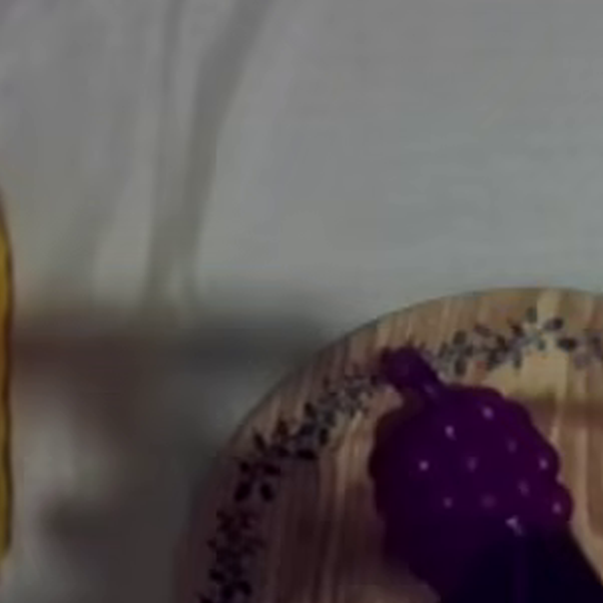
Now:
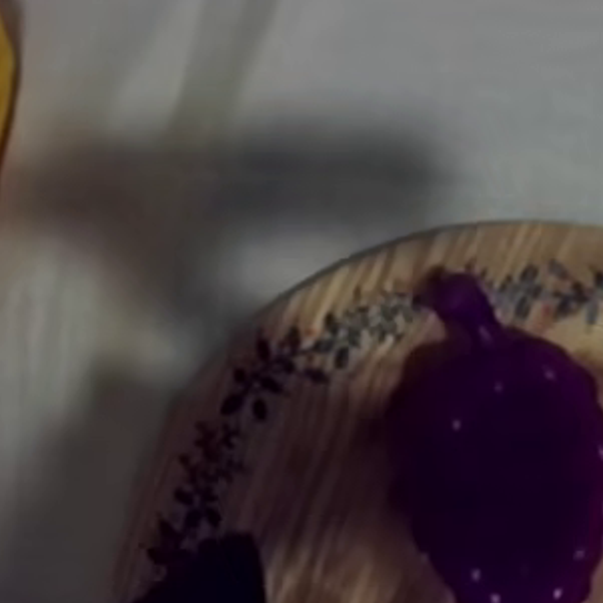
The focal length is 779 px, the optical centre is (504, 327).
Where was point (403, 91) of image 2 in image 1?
[329, 212]
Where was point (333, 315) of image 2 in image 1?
[310, 403]
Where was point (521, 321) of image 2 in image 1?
[461, 377]
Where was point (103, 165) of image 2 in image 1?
[97, 318]
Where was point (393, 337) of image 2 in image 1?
[361, 411]
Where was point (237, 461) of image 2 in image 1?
[255, 538]
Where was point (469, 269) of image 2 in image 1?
[410, 344]
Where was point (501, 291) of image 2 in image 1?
[440, 357]
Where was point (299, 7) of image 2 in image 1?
[231, 159]
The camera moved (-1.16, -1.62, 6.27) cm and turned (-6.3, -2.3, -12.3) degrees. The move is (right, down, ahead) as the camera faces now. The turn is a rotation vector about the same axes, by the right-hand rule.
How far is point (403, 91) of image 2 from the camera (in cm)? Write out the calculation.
Match in image 1: (329, 212)
Lens distortion: too large to triangulate
Depth ~ 29.6 cm
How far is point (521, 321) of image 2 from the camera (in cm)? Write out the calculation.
Match in image 1: (461, 377)
Lens distortion: small
Corrected for the turn = (461, 377) rotated by (6.3, 2.3, 12.3) degrees = (492, 285)
Parallax in y = 285 - 321 = -36 px
Pixels from centre = 285 - 327 = -42 px
Depth = (focal length * move down - pixels from centre * move ahead) / parallax = (779 * (-1.62) - (-42) * 6.27) / (-36) = (-1261.98 - (-263.34)) / (-36) = -998.64 / (-36) = 27.7 cm
